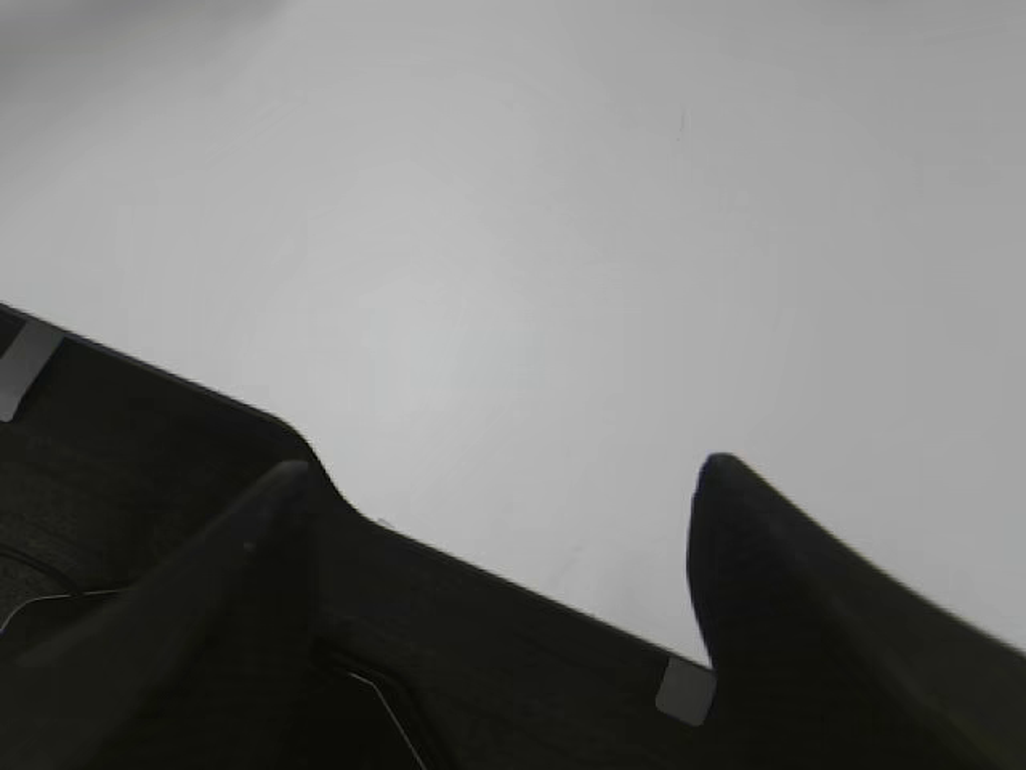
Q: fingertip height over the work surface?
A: The drop is 18.8 cm.
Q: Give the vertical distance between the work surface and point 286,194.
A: It's 0.0 cm up.
